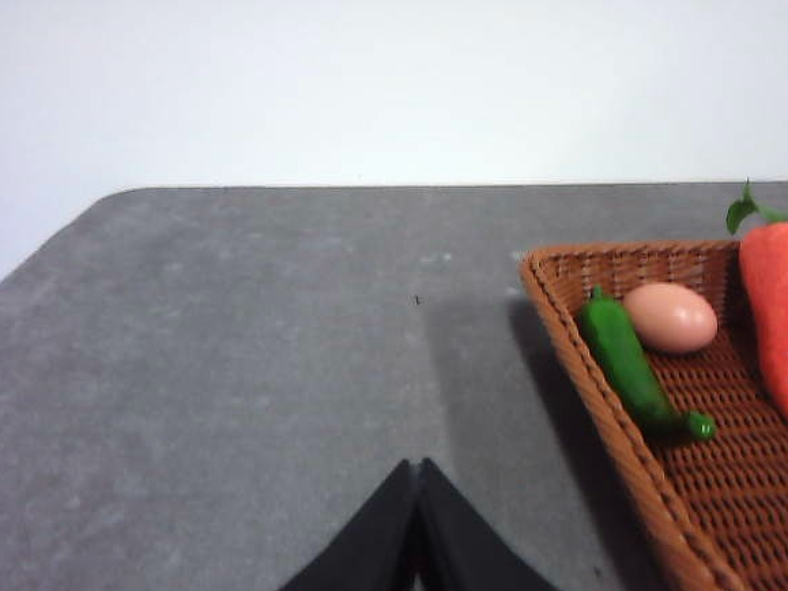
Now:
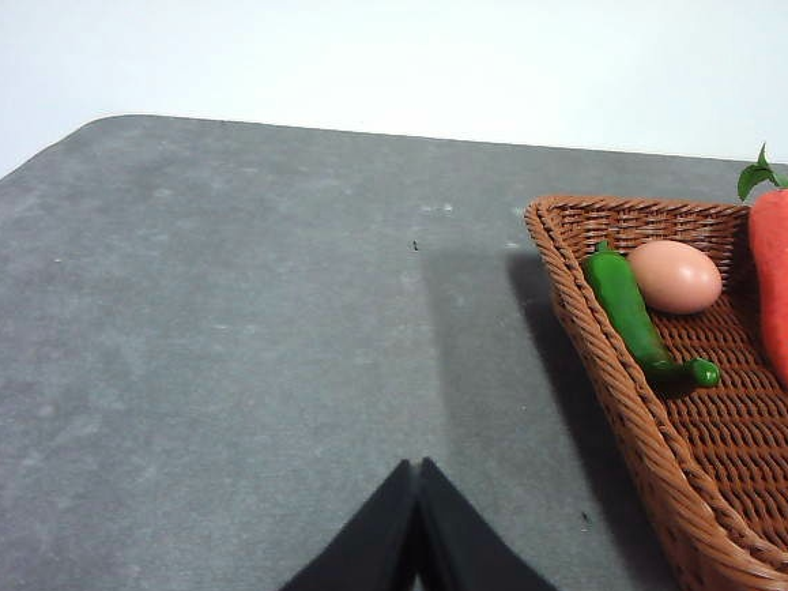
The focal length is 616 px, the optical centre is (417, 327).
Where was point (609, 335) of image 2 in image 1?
[605, 394]
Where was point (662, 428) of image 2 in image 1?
[661, 489]
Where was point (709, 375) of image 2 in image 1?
[704, 428]
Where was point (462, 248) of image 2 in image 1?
[463, 299]
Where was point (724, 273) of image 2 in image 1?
[721, 307]
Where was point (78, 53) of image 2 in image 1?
[84, 136]
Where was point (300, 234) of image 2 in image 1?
[305, 298]
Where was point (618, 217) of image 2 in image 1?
[611, 261]
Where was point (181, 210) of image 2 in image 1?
[191, 283]
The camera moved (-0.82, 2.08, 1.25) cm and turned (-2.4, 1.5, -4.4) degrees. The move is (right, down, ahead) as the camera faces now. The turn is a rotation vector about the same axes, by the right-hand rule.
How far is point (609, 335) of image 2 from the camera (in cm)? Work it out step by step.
Match in image 1: (605, 394)
Lens distortion: small
Corrected for the turn = (605, 394) rotated by (2.4, -1.5, 4.4) degrees = (582, 381)
Disparity in y = 381 - 335 = 46 px
Pixels from centre = 381 - 327 = 54 px
Depth = (focal length × move down - pixels from centre × move ahead) / disparity = (616 × 2.08 - 54 × 1.25) / 46 = (1281.28 - 67.5) / 46 = 1213.78 / 46 = 26.4 cm
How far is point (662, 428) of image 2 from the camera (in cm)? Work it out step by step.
Match in image 1: (661, 489)
Lens distortion: small
Corrected for the turn = (661, 489) rotated by (2.4, -1.5, 4.4) degrees = (628, 477)
Disparity in y = 477 - 428 = 49 px
Pixels from centre = 477 - 327 = 150 px
Depth = (focal length × move down - pixels from centre × move ahead) / disparity = (616 × 2.08 - 150 × 1.25) / 49 = (1281.28 - 187.5) / 49 = 1093.78 / 49 = 22.3 cm
